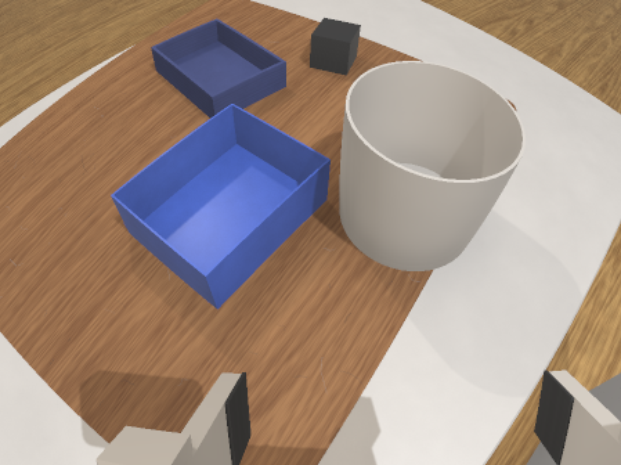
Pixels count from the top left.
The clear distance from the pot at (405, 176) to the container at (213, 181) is 7 mm.
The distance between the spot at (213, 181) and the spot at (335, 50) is 189 mm.
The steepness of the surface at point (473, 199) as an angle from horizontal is 89 degrees.
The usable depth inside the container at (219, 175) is 44 mm.
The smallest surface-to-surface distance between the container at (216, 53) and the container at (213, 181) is 35 mm.
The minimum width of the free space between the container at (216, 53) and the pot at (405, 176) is 128 mm.
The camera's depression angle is 55 degrees.
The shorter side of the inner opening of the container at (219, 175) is 97 mm.
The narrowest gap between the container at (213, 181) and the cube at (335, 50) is 134 mm.
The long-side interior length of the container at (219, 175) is 119 mm.
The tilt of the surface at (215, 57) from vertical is 90 degrees.
